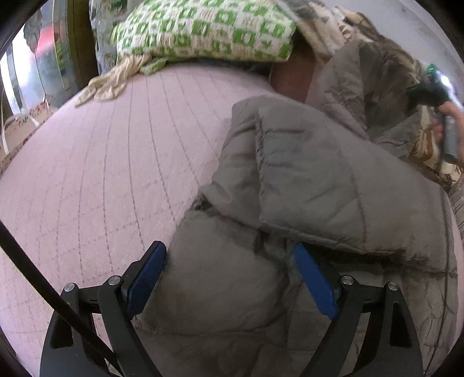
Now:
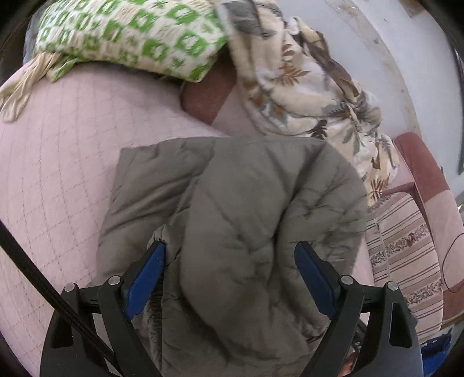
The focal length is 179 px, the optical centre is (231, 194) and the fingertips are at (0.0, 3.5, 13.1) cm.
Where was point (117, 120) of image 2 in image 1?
[223, 92]
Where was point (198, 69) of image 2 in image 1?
[284, 47]
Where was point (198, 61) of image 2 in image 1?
[283, 40]
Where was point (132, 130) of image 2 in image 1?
[239, 98]
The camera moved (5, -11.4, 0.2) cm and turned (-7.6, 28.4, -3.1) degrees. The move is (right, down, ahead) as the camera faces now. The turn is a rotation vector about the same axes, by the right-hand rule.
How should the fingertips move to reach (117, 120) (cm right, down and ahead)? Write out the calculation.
Same point in image 1: (223, 92)
Lens distortion: large, but it mostly cancels out here
Without the rotation = (223, 92) rotated by (7.6, -28.4, 3.1) degrees = (126, 33)
Shift in y = 33 - 120 = -87 px
Pixels from centre = 33 - 194 = -161 px
Depth = (focal length · move down - pixels from centre · move ahead) / shift = (179 · (-11.4) - (-161) · 0.2) / (-87) = (-2040.6 - (-32.2)) / (-87) = -2008.4 / (-87) = 23.1 cm
Right of the camera ≈ -18.6 cm
Down from the camera ≈ -12.1 cm
From the fingertips = (right, down, depth) - fingertips = (-18.6, -12.1, 23.1) - (0.0, 3.5, 13.1) = (-18.6, -15.6, 10.0) cm
Between the fingers? no
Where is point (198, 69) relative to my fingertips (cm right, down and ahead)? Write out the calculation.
Same point in image 1: (284, 47)
Lens distortion: too large to triangulate
Estimated depth ≈ 22.7 cm
Right of the camera ≈ -5.2 cm
Down from the camera ≈ -19.6 cm
From the fingertips = (right, down, depth) - fingertips = (-5.2, -19.6, 22.7) - (0.0, 3.5, 13.1) = (-5.2, -23.1, 9.6) cm
Between the fingers? no
